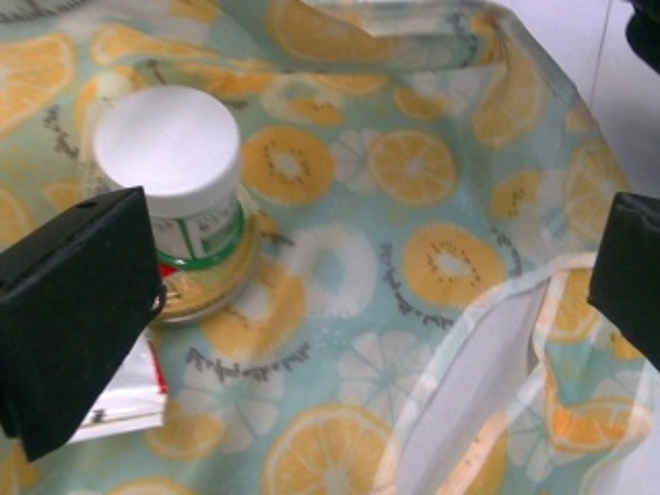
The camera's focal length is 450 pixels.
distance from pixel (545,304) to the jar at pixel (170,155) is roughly 17.3 cm
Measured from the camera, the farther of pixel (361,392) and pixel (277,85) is pixel (277,85).
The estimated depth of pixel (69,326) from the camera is 6.5 cm.
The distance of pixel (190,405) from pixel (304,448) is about 4.6 cm.
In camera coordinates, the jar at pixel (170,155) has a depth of 13.4 cm.
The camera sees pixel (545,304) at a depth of 20.6 cm.
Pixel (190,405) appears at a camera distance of 17.1 cm.
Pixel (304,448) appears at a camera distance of 16.8 cm.
